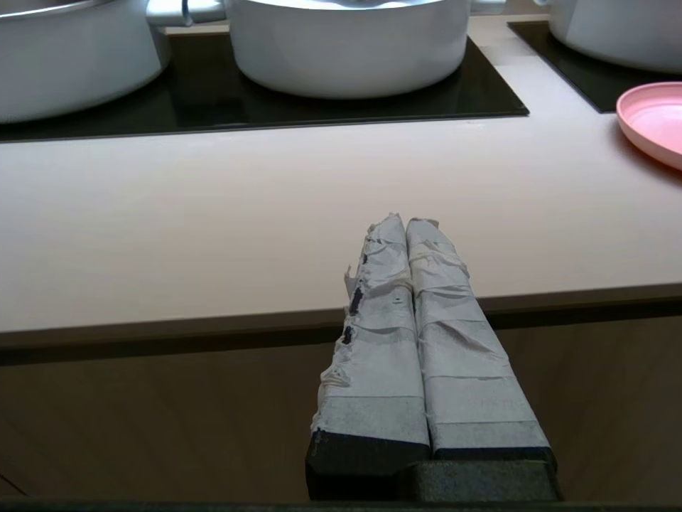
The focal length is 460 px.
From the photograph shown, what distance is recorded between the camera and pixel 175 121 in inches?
20.96

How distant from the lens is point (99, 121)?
54.1cm

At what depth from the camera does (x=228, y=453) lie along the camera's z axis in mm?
432

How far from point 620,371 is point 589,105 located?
1.064ft

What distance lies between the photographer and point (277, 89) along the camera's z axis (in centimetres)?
56.3

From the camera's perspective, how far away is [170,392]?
1.182 feet

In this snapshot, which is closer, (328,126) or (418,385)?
(418,385)

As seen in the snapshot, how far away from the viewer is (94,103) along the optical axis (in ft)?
1.816

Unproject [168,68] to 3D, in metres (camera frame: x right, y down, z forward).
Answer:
(-0.236, -0.256, 0.648)

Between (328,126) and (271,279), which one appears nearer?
(271,279)

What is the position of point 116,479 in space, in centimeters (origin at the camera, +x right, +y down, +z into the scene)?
(-21.6, 21.5, 45.1)

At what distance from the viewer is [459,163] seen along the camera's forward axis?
0.452 meters

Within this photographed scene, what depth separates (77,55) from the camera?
1.700 ft

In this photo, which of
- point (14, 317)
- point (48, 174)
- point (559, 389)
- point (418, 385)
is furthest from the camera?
point (48, 174)

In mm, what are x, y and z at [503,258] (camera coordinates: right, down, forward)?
(125, 2, 347)

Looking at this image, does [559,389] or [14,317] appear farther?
[559,389]

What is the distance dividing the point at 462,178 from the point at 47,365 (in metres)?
0.366

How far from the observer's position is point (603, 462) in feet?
1.688

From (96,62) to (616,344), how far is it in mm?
599

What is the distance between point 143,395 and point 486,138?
0.404 metres

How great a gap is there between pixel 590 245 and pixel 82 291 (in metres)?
0.384

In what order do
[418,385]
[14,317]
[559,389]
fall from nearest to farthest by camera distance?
[418,385]
[14,317]
[559,389]

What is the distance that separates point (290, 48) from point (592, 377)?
1.473 feet
